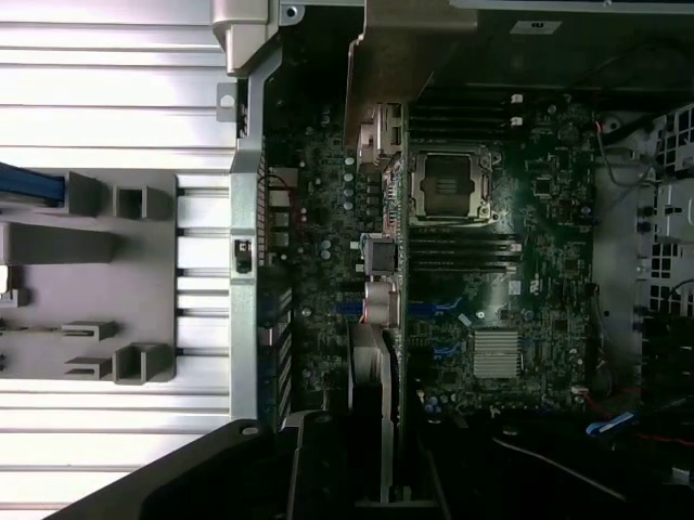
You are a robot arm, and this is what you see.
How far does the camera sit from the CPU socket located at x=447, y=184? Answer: Roughly 0.396 meters.
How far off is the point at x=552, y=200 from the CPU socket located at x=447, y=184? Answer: About 0.102 meters apart.
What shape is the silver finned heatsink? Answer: The silver finned heatsink is roughly square.
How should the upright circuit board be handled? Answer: Hold it gently by its edges
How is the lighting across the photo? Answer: Overexposed at left, dark at right
